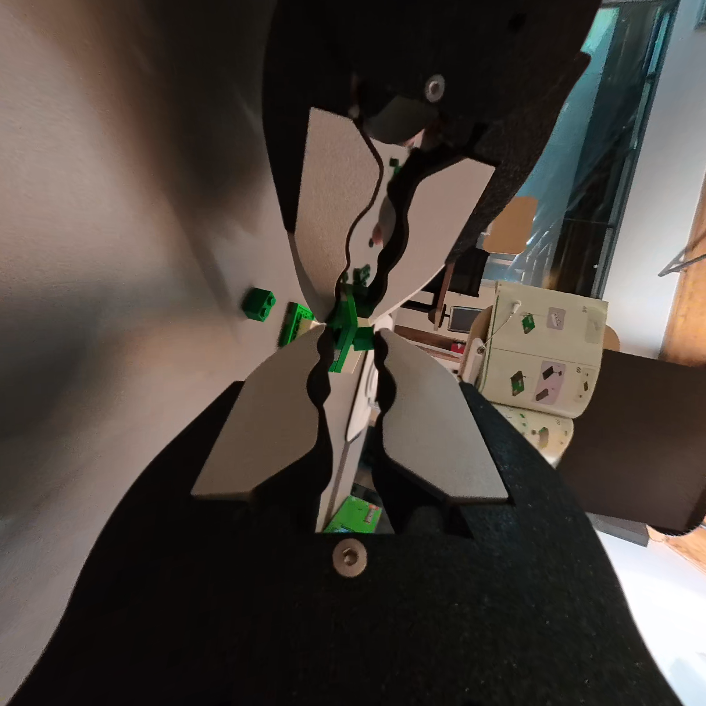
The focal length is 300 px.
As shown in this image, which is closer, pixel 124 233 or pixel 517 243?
pixel 124 233

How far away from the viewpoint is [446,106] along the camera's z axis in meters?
0.088

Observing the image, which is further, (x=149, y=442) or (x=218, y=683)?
(x=149, y=442)

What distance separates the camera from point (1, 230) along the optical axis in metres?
0.070

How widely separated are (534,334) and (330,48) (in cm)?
47.0

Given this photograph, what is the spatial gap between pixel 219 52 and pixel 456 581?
0.173 meters

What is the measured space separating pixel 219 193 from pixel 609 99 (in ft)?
18.593

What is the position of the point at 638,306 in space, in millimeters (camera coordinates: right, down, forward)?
(3207, -519, 3331)

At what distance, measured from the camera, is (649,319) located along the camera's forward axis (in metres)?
3.293

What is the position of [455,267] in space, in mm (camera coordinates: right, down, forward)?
(956, -794, 2764)

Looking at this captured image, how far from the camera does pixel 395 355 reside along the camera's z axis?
10.6 centimetres

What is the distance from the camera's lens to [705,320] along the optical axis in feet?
10.091

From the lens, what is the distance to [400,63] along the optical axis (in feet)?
0.263

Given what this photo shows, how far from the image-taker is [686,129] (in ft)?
10.879

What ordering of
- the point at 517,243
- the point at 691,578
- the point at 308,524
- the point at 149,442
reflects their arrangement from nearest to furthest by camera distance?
the point at 149,442, the point at 308,524, the point at 517,243, the point at 691,578

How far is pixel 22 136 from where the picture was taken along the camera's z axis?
6.9cm

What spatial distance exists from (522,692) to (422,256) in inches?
4.86

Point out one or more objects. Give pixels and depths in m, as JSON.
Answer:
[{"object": "assembly", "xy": [345, 343], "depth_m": 0.133}, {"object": "green box", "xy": [353, 516], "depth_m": 0.564}]
